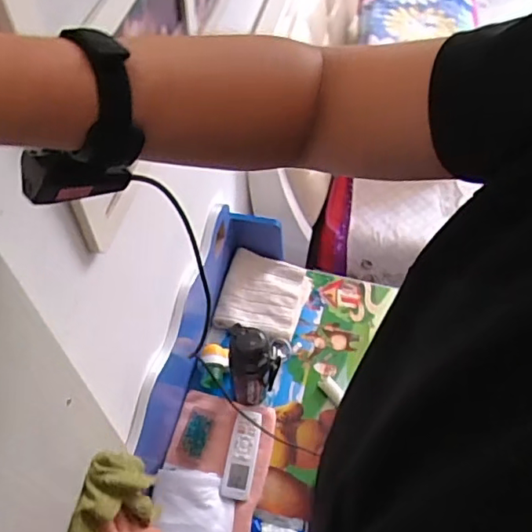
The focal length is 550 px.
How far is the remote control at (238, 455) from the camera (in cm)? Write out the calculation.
Edge pixels: (252, 410), (232, 500)
Actual size across the view ≈ 16.5 cm
Apparent size = sqrt((252 - 232)^2 + (500 - 410)^2) = 92 px
Distance from the camera = focal length * actual size / apparent size = 550 * 16.5 / 92 = 98.6 cm
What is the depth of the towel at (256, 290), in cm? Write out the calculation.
Edge pixels: (223, 285), (302, 311)
Actual size across the view ≈ 17.6 cm
Apparent size = sqrt((302 - 223)^2 + (311 - 285)^2) = 83 px
Distance from the camera = focal length * actual size / apparent size = 550 * 17.6 / 83 = 116.6 cm
